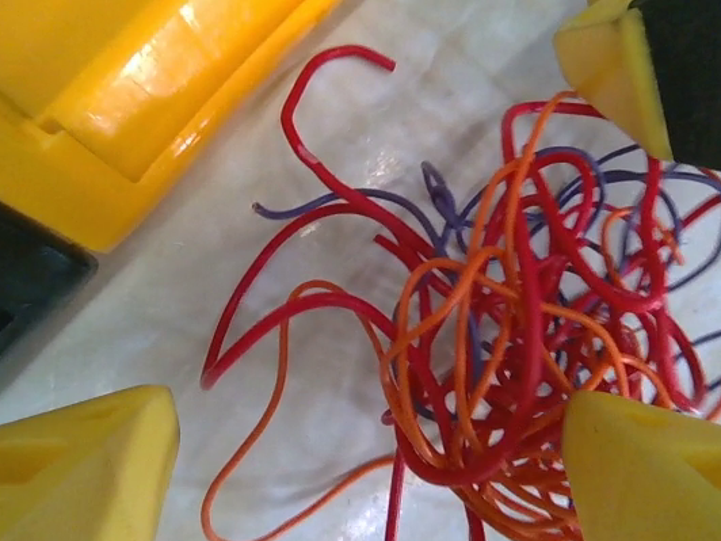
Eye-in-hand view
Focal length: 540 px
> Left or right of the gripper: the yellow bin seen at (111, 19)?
Left.
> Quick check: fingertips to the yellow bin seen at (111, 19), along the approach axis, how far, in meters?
Approx. 0.074 m.
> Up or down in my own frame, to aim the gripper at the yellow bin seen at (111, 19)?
Up.
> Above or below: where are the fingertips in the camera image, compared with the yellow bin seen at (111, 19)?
Below.
